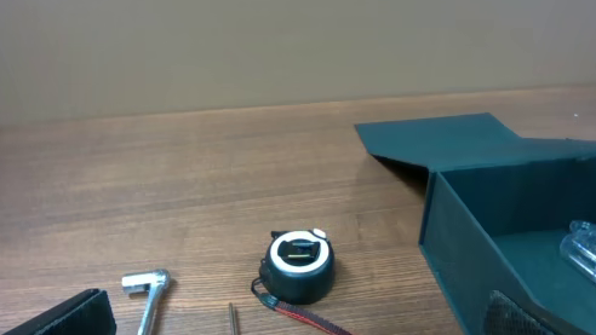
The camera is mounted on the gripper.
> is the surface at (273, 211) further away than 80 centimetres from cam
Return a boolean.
false
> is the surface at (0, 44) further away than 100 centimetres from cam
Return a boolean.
false
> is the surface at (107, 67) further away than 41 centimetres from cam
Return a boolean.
true
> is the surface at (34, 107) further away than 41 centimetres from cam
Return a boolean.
true
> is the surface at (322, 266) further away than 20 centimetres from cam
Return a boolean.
true
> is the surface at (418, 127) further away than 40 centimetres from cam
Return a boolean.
true
